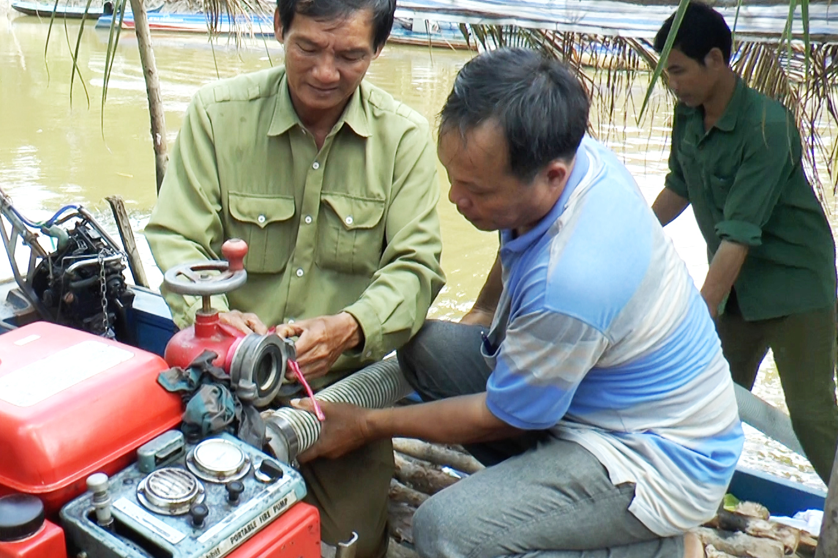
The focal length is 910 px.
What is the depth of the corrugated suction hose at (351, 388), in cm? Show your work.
Edges: (269, 446), (407, 383)
Actual size ≈ 36.0 cm
Apparent size = sqrt((407 - 269)^2 + (446 - 383)^2) = 152 px
Depth = focal length * actual size / apparent size = 910 * 36.0 / 152 = 215.5 cm
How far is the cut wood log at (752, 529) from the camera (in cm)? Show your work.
Edges: (716, 516), (798, 543)
Actual size ≈ 23.6 cm
Apparent size = sqrt((798 - 716)^2 + (543 - 516)^2) = 86 px
Depth = focal length * actual size / apparent size = 910 * 23.6 / 86 = 249.7 cm
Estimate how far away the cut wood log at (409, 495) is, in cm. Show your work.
Edges: (390, 482), (427, 499)
Actual size ≈ 12.2 cm
Apparent size = sqrt((427 - 390)^2 + (499 - 482)^2) = 41 px
Depth = focal length * actual size / apparent size = 910 * 12.2 / 41 = 270.8 cm
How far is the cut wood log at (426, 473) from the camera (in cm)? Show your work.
Edges: (394, 456), (457, 481)
Actual size ≈ 20.9 cm
Apparent size = sqrt((457 - 394)^2 + (481 - 456)^2) = 68 px
Depth = focal length * actual size / apparent size = 910 * 20.9 / 68 = 279.7 cm
